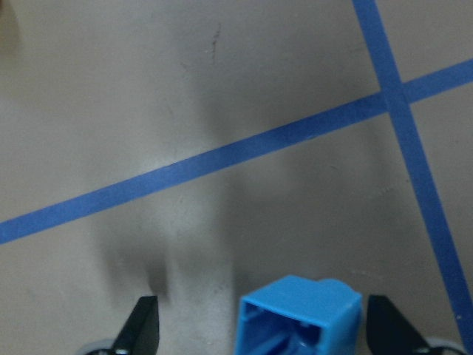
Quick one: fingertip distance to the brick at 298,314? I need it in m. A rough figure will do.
About 0.03m.
